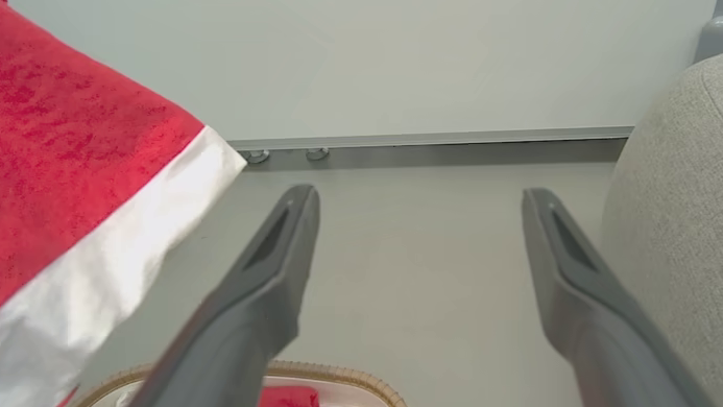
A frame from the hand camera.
### How far does the camera sit from the single basket @ (359, 381) (centimetres)?
40.5cm

### Tell me the distance from the viewpoint to the spot at (309, 358). Use centimetres.
59.7cm

### So how far away from us is the spot at (312, 85) in this picture (centimetres)?
70.0cm

